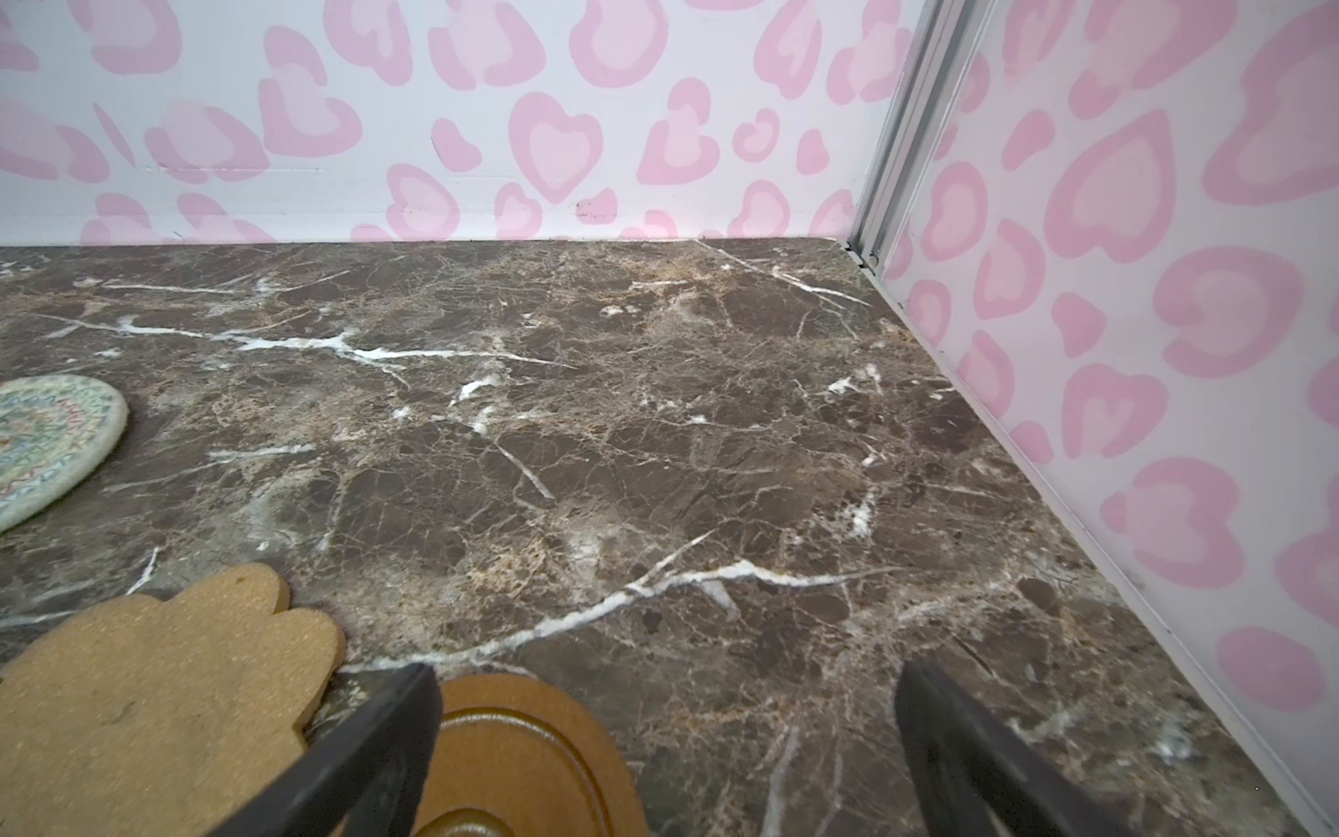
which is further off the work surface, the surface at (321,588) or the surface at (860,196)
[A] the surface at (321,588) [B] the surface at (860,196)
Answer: [B]
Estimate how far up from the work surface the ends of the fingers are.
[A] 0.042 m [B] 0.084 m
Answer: [B]
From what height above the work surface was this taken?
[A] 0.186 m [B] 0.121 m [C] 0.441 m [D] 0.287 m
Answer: [A]
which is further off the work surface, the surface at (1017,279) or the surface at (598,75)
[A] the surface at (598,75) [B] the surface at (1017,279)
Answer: [A]
